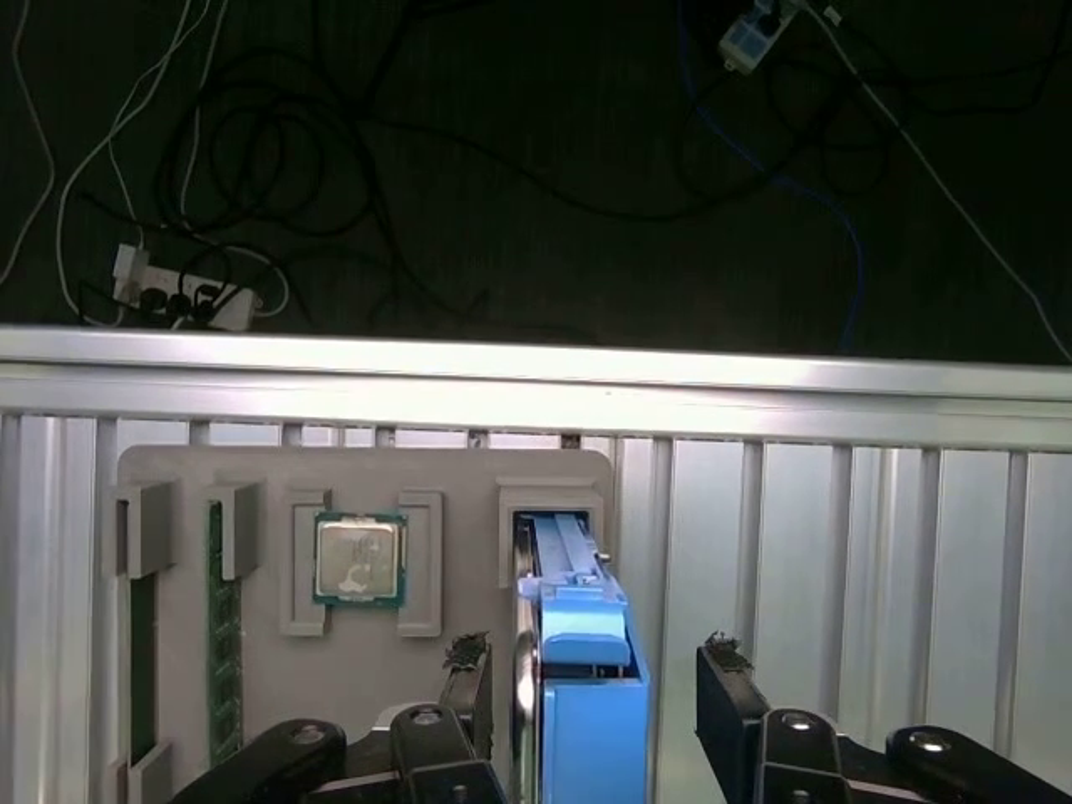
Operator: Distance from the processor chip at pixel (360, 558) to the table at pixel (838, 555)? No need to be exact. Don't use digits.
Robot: Eight inches.
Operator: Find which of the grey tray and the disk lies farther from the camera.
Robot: The grey tray.
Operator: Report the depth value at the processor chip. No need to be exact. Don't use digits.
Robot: Ten inches.
